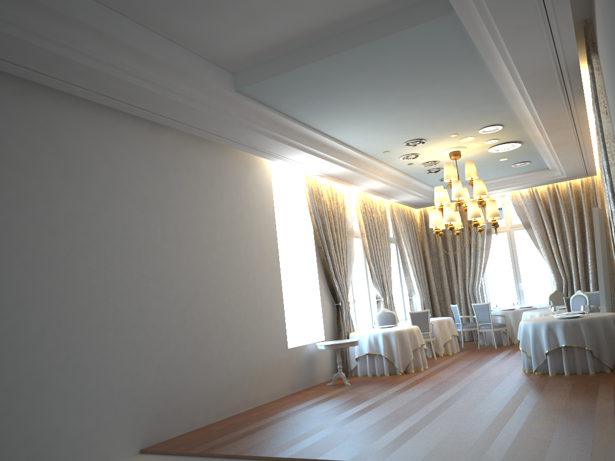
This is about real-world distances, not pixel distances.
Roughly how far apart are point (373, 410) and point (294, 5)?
507cm

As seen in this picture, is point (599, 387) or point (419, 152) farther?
point (419, 152)

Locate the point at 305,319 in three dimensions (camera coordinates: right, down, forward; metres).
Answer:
(-0.04, 1.80, 10.75)

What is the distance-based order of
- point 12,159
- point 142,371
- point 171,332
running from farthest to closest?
1. point 171,332
2. point 142,371
3. point 12,159

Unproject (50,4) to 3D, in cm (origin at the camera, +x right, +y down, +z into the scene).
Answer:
(-225, -198, 466)

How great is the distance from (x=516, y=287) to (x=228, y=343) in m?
10.2

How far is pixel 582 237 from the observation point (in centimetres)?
1421

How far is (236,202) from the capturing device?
28.5ft

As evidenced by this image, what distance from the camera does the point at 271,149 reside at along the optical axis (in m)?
8.77

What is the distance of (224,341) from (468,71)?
5.11 metres

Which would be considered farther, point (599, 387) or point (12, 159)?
point (599, 387)

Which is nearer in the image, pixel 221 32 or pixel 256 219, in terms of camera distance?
pixel 221 32

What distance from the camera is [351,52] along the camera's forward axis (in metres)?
6.22

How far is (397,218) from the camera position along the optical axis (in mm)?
14780

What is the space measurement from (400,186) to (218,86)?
23.8 feet

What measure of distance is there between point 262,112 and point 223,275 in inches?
98.5

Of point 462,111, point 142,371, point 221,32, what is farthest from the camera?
point 462,111

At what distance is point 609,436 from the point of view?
483cm

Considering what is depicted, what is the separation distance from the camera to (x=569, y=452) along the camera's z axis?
4498 mm

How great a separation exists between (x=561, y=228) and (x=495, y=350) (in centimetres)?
436

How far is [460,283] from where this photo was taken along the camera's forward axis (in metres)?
15.4

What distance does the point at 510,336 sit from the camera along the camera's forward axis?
43.6ft

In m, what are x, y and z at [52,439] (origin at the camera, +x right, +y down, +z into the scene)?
(-2.55, 2.09, 5.33)
